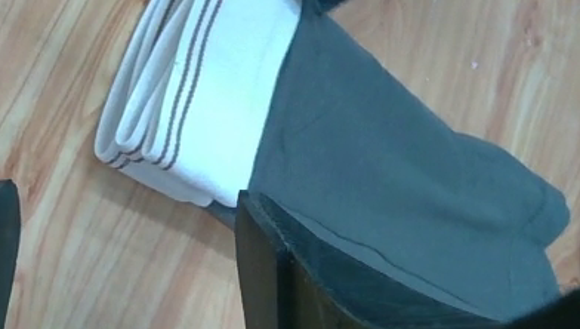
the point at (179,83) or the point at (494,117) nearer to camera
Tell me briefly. Pretty sure it's the point at (179,83).
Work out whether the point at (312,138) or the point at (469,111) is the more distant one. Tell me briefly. That would be the point at (469,111).
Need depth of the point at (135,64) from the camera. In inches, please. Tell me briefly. About 7.0 inches.
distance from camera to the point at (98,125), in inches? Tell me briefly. 7.1 inches or so.
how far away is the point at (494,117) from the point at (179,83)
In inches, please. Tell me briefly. Straight line: 8.0 inches.
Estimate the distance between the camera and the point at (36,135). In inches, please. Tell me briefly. It's 6.6 inches away.
